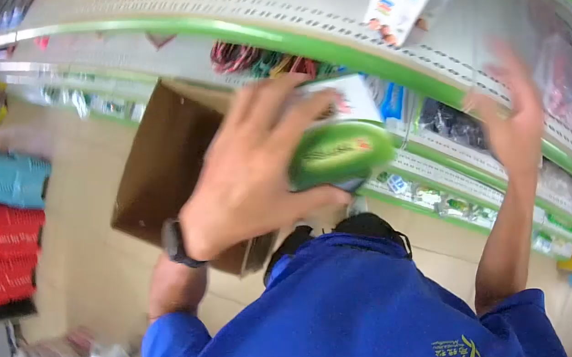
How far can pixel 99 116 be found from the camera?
1775 mm

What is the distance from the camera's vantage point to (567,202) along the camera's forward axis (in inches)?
24.24

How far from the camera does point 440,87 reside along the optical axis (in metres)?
0.39

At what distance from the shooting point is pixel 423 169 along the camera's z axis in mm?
1047

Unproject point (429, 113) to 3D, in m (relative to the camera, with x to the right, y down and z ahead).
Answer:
(0.354, -0.169, 0.624)

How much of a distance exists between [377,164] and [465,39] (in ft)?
1.12

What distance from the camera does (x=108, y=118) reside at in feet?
5.79

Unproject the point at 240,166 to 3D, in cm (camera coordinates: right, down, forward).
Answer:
(-3.5, -1.0, 21.5)

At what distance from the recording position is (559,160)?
0.34 meters

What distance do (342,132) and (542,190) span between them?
0.94 metres

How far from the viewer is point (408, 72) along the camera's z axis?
38.7 cm

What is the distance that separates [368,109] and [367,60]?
0.572ft

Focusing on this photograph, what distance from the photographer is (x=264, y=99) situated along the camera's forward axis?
0.745ft

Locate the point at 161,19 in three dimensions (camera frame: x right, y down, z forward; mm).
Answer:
(-233, -290, 415)

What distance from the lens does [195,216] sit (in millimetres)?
229
